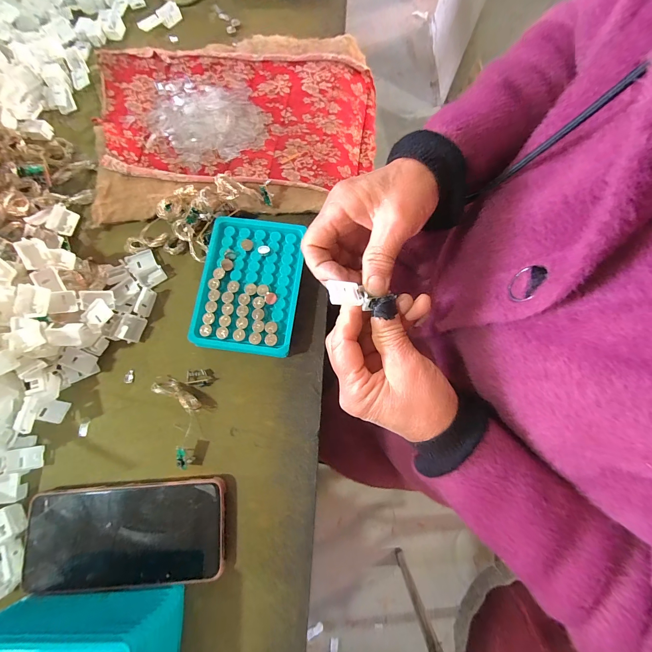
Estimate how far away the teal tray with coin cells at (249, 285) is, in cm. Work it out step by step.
Opposite edges: (257, 219), (235, 351)
True span ≈ 13.4 cm
Apparent span = √((257 − 235)² + (351 − 219)²) = 134 px
Focal length ≈ 300 px
Distance from the camera = focal length × true span ÷ apparent span = 300 × 13.4 ÷ 134 = 30.0 cm
